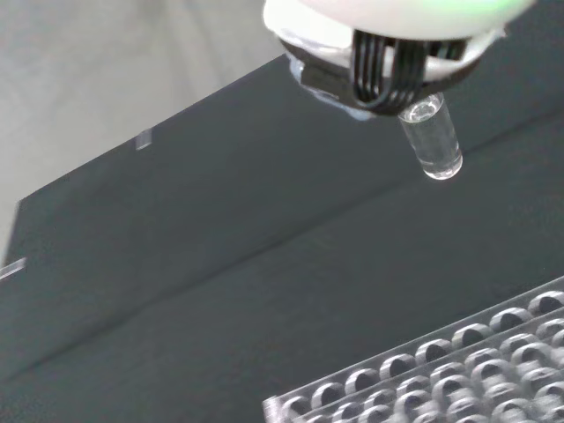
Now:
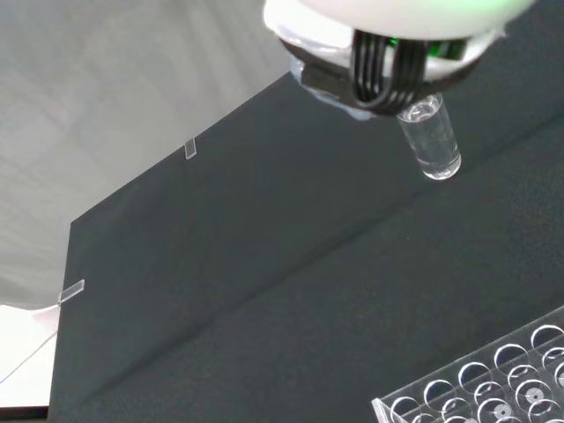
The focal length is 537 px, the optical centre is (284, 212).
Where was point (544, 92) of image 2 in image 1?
[481, 114]
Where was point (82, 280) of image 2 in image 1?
[23, 258]
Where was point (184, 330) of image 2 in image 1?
[112, 318]
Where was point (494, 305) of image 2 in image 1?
[405, 315]
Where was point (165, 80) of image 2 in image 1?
[135, 68]
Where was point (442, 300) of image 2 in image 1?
[359, 306]
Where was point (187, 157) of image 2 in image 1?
[141, 146]
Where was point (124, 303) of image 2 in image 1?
[58, 287]
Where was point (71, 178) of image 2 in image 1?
[32, 158]
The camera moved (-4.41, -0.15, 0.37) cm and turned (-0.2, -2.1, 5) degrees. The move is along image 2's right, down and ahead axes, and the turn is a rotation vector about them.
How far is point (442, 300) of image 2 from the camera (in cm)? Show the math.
Match in image 1: (359, 306)
Lens distortion: small
Corrected for the turn = (359, 306) rotated by (0.2, 2.1, -5) degrees = (387, 297)
Parallax in x = 387 - 442 = -55 px
Pixels from centre = 387 - 284 = 103 px
Depth = (focal length × move right - pixels from centre × move ahead) / parallax = (537 × (-4.41) - 103 × 0.37) / (-55) = (-2368.17 - 38.11) / (-55) = -2406.28 / (-55) = 43.8 cm
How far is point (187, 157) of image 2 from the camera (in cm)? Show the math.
Match in image 1: (141, 146)
Lens distortion: small
Corrected for the turn = (141, 146) rotated by (0.2, 2.1, -5) degrees = (157, 156)
Parallax in x = 157 - 187 = -30 px
Pixels from centre = 157 - 284 = -127 px
Depth = (focal length × move right - pixels from centre × move ahead) / parallax = (537 × (-4.41) - (-127) × 0.37) / (-30) = (-2368.17 - (-46.99)) / (-30) = -2321.18 / (-30) = 77.4 cm
